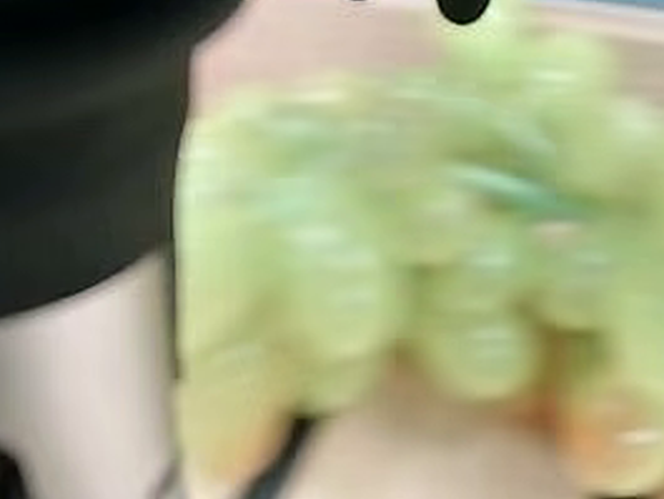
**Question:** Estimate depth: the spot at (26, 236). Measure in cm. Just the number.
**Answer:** 5.9

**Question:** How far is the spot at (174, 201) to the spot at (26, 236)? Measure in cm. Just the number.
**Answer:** 1.4

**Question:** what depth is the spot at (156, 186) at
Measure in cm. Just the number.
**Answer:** 6.4

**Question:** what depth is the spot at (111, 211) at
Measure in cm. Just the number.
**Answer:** 6.2

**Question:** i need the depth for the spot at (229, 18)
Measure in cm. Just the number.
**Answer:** 5.8

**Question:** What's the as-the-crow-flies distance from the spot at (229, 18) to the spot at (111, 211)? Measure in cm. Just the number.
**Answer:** 1.7

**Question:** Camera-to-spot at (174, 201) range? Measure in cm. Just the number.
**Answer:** 6.9

